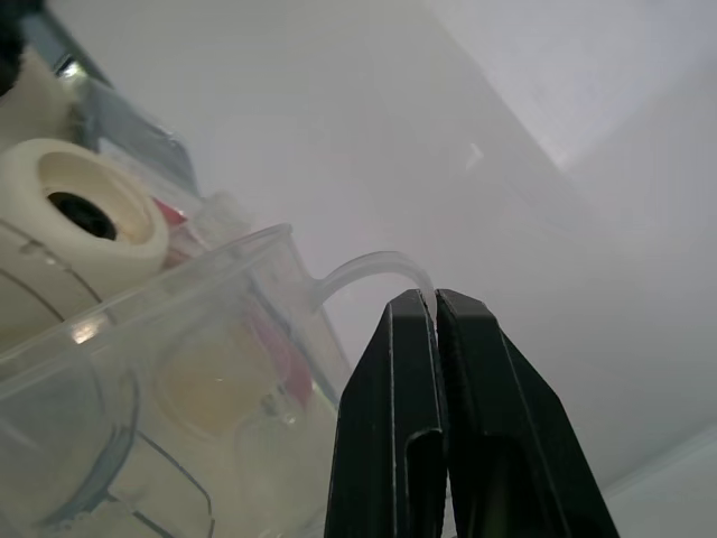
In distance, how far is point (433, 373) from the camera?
0.069m

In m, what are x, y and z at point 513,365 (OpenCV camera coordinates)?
(0.025, 0.015, 0.070)

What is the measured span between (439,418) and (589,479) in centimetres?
2.1

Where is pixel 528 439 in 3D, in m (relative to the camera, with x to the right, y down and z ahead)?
(0.024, 0.024, 0.061)

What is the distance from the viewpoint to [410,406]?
0.064 metres

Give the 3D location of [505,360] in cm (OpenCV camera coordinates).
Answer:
(2.4, 1.5, 7.1)

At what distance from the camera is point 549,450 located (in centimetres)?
6.1

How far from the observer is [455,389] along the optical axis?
7.0 centimetres

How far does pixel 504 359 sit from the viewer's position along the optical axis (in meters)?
0.071

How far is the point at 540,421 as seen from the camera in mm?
63

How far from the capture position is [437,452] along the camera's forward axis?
63mm

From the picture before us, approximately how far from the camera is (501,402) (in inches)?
2.53

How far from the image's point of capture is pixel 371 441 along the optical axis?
6.1 centimetres
